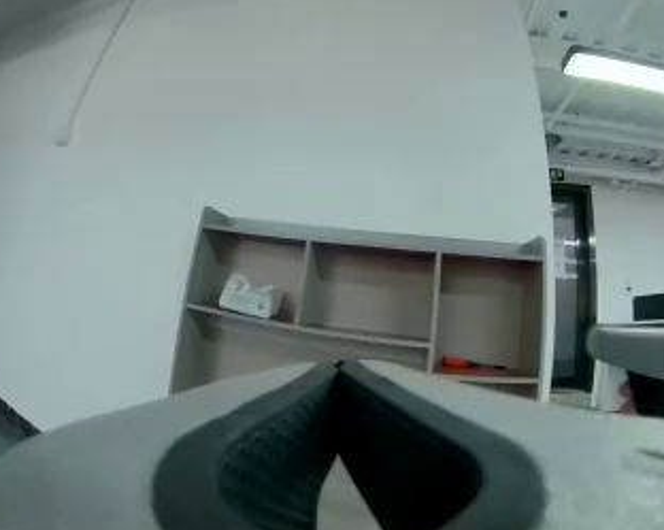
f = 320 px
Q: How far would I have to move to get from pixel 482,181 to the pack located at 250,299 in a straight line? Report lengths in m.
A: 0.72 m
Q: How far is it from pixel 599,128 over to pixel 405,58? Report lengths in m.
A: 2.48 m
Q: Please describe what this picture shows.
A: A dark two-fingered gripper extends over a pale surface, facing a grey shelving unit that holds a few small items against a white wall, with a doorway and a lit ceiling lamp to the right.
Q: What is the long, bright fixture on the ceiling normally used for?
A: It is normally used to illuminate a room.
